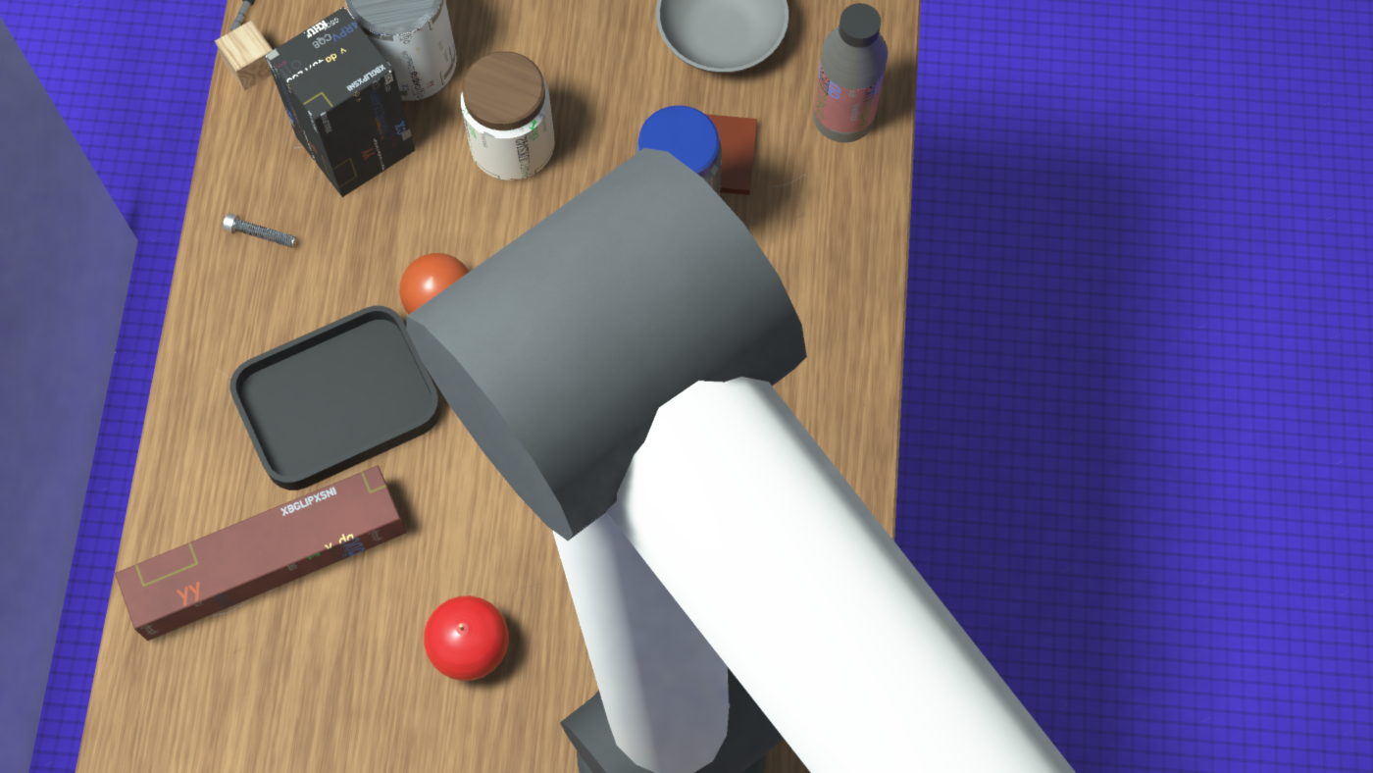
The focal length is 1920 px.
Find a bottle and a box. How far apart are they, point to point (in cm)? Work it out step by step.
Bottle: pixel (850, 76), depth ≈ 143.7 cm
Box: pixel (259, 553), depth ≈ 136.9 cm
Offset across the image ≈ 55.4 cm
Depth offset = 143.7 - 136.9 = 6.8 cm
Total distance = sqrt(offset across the image^2 + depth offset^2) = sqrt(55.4^2 + 6.8^2) = 55.8 cm
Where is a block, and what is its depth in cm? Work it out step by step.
Pixel: (245, 54)
Edges: (233, 31), (262, 80)
Span in the image = sqrt((262 - 233)^2 + (80 - 31)^2) = 57 px
Real span ≈ 4.4 cm
Depth = focal length * real span / span in the image = 1920 * 4.4 / 57 = 148.2 cm
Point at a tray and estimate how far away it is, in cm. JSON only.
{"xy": [334, 397], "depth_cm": 144.9}
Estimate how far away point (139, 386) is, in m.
2.17
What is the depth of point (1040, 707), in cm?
204.9
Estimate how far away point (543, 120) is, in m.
1.46
